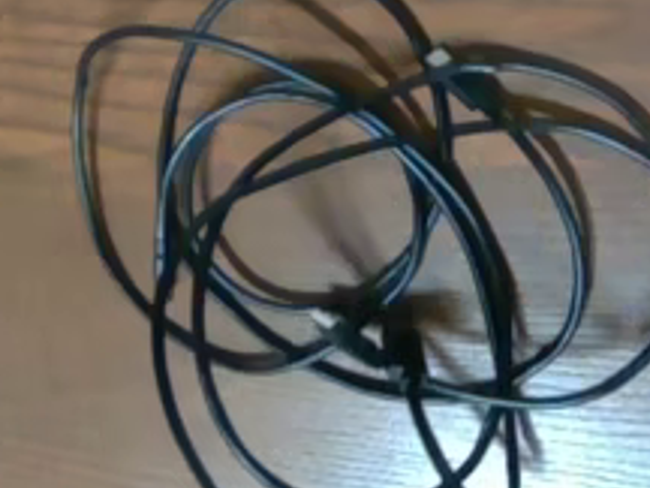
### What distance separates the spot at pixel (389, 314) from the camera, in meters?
Approx. 0.386 m.

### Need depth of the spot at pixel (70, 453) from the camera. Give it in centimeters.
Approx. 45.3 cm.

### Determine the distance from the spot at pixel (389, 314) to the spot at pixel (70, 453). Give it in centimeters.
Approx. 17.4 cm.

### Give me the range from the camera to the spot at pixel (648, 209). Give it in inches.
Approx. 13.6 in.

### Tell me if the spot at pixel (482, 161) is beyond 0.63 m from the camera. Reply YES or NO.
NO.

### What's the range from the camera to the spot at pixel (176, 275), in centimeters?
Approx. 42.0 cm.

